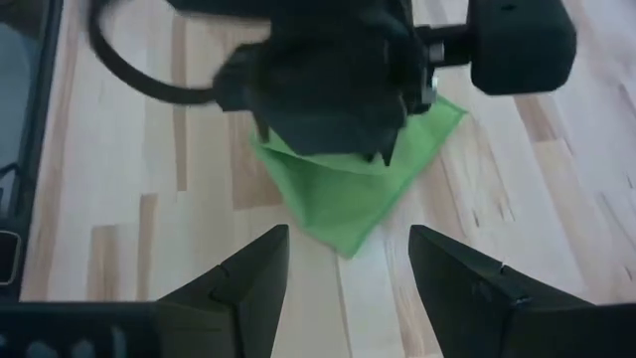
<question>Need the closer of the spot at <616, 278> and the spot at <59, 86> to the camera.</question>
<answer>spot at <616, 278></answer>
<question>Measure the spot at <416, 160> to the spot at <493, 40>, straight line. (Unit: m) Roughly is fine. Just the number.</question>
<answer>0.19</answer>
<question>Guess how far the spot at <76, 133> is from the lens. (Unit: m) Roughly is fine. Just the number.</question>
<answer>0.32</answer>
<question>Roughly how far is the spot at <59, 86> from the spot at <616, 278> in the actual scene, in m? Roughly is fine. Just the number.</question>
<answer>0.58</answer>
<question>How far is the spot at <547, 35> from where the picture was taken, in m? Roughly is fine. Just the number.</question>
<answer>0.13</answer>
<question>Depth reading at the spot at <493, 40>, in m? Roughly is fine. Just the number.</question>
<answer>0.14</answer>
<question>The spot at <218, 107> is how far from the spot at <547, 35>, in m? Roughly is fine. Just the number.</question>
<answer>0.29</answer>
